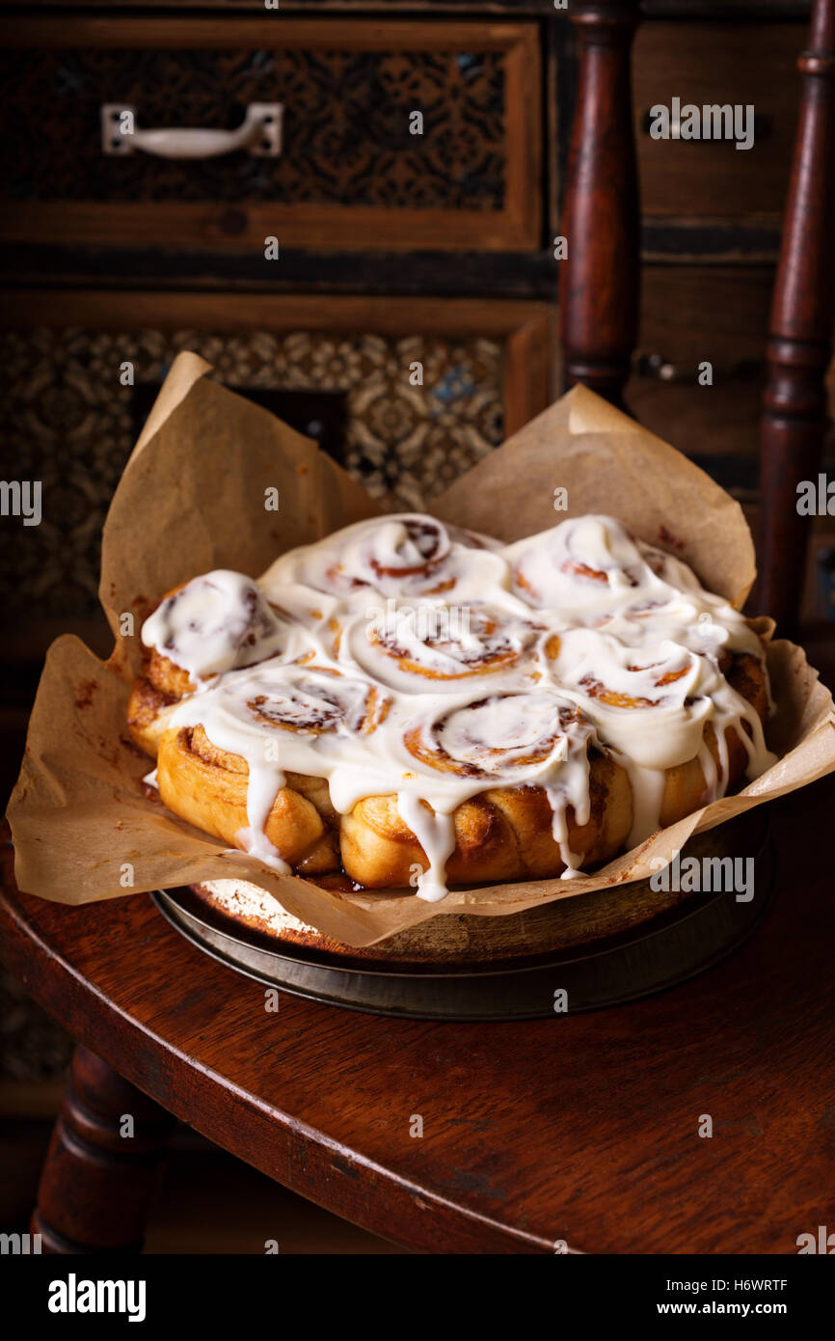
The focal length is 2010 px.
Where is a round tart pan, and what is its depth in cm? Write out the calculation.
Location: (511, 975)
Edges: (195, 943), (763, 916)
Size in the image = √((763 − 195)² + (943 − 916)²) = 569 px
Actual size ≈ 23.0 cm
Distance from the camera = focal length × actual size ÷ size in the image = 2010 × 23.0 ÷ 569 = 81.2 cm
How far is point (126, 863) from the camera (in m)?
0.818
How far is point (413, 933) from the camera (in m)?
0.796
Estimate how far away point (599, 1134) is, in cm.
74.5
